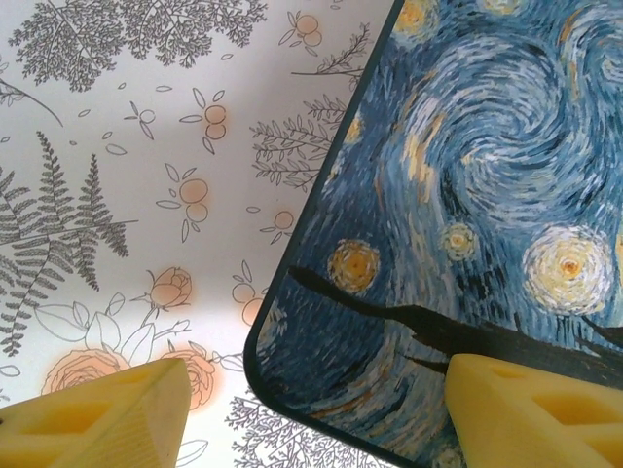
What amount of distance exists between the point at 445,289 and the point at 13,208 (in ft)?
0.614

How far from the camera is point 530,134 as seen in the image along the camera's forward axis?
118 mm

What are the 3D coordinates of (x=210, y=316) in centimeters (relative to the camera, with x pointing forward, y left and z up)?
(16.6, 4.6, -3.6)

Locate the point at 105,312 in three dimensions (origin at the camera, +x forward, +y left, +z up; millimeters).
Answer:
(166, 92, -34)

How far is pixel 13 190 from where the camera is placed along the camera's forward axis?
17.1cm

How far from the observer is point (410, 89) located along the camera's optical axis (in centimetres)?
11.9

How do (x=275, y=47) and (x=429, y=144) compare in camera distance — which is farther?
(x=275, y=47)

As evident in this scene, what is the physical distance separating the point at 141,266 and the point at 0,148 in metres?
0.087

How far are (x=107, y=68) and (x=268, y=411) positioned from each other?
0.174 m

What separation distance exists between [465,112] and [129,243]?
146 mm

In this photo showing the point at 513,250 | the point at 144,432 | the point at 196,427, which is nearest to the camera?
the point at 144,432

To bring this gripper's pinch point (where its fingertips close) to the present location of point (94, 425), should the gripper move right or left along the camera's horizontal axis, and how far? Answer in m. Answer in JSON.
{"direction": "left", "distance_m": 0.039}

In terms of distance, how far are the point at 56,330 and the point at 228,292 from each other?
7.7cm

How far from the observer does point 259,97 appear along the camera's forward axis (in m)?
0.177

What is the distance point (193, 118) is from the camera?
175 mm

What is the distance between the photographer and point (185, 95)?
0.176 meters

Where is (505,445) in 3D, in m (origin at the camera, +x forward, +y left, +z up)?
(0.071, -0.036, -0.040)

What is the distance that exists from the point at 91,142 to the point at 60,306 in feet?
0.247

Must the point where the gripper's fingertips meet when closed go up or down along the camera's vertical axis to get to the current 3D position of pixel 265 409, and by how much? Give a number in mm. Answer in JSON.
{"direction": "down", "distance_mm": 41}

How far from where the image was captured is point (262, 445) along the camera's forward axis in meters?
0.161

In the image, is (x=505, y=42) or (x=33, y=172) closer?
(x=505, y=42)

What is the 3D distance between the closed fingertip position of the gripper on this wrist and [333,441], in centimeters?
8.7

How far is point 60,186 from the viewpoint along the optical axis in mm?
172

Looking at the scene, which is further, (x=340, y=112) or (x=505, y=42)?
(x=340, y=112)

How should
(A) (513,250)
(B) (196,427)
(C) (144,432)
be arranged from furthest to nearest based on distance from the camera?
1. (B) (196,427)
2. (A) (513,250)
3. (C) (144,432)

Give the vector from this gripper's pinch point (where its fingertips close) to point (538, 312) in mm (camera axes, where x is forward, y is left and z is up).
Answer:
(16, -63, 12)

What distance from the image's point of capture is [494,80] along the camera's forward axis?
0.395 ft
